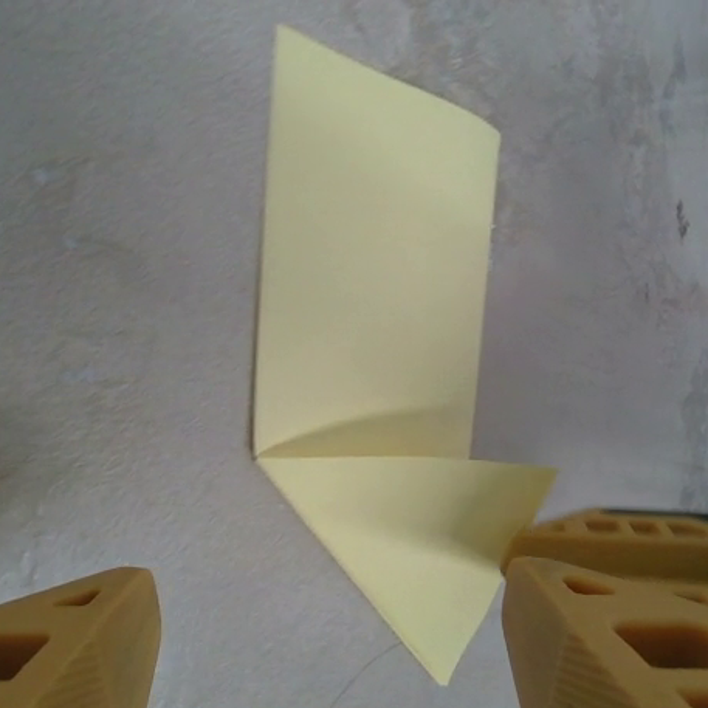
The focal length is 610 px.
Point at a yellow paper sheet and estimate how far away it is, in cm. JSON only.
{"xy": [380, 189], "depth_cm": 16.8}
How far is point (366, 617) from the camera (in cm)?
18.6
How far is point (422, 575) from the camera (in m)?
0.193
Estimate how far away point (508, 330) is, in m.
0.230
